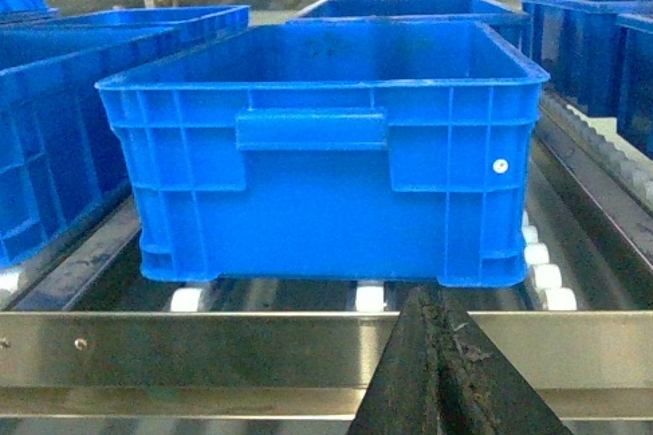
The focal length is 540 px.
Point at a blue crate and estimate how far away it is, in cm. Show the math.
Pixel: (345, 152)
Edge pixels: (124, 147), (527, 155)
Size in pixels = √((527 − 124)² + (155 − 147)²) = 403 px
Real size ≈ 29.1 cm
Depth = focal length × real size / size in pixels = 540 × 29.1 / 403 = 39.0 cm
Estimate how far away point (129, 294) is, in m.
0.45
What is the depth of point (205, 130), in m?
0.38
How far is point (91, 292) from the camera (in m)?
0.40
